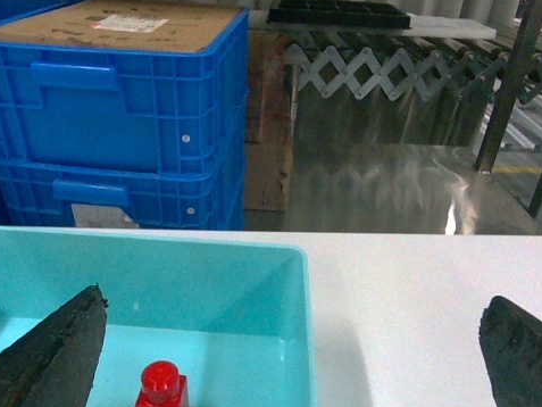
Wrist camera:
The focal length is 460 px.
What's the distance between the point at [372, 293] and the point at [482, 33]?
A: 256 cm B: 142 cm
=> B
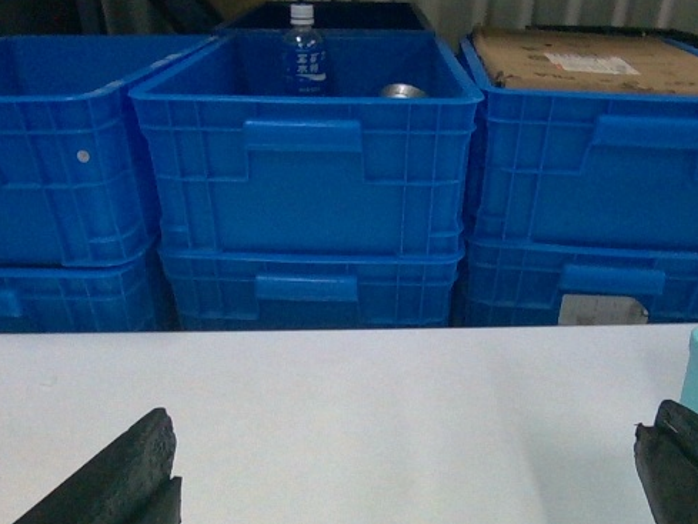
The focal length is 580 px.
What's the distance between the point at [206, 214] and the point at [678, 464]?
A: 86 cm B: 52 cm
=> B
